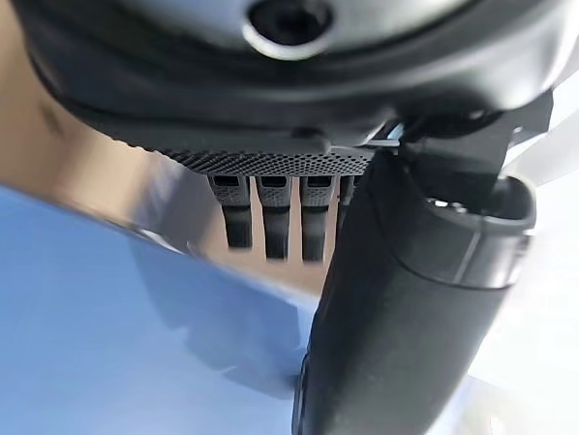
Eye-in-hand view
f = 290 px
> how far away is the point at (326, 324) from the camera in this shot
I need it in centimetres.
7.3 centimeters
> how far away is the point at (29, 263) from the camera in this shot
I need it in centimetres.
12.8 centimeters
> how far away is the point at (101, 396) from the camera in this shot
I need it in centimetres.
12.7 centimeters
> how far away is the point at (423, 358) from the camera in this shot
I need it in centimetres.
6.1 centimeters
